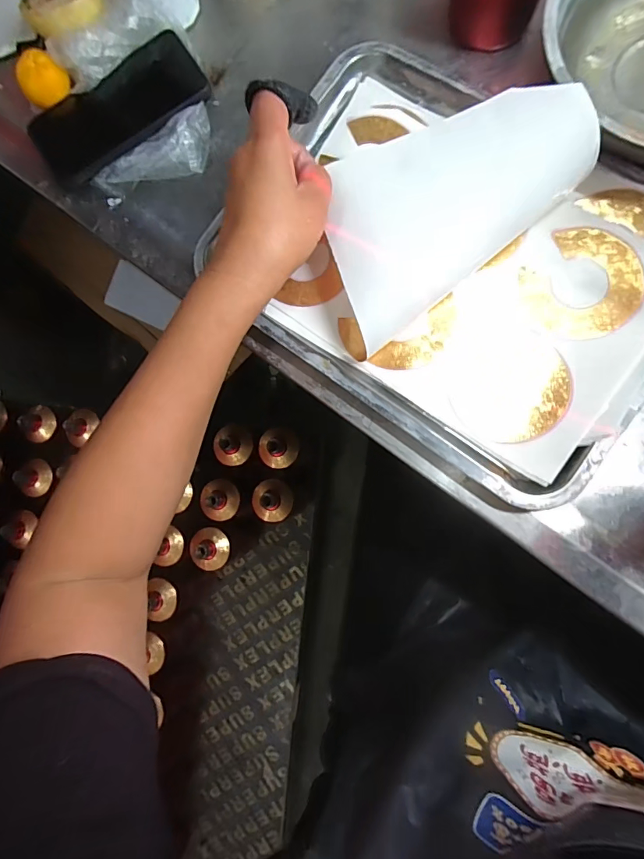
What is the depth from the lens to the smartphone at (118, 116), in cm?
40.8
